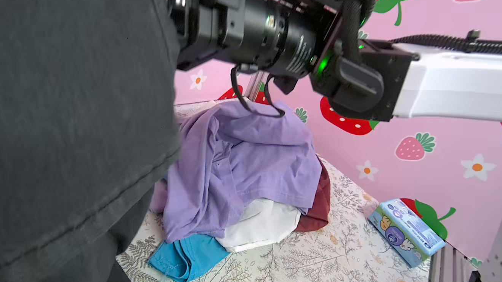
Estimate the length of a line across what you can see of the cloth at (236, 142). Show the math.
Physical size ≈ 17.9 cm
Edge pixels: (232, 101), (243, 210)
Size in pixels = √((243 - 232)² + (210 - 101)²) = 110 px
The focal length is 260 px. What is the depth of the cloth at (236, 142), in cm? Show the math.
Distance from the camera = focal length × physical size / size in pixels = 260 × 17.9 / 110 = 42.3 cm
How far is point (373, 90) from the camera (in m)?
0.212
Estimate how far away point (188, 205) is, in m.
0.400
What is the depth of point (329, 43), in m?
0.208
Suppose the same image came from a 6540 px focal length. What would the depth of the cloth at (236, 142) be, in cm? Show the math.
Distance from the camera = focal length × physical size / size in pixels = 6540 × 17.9 / 110 = 1064.2 cm
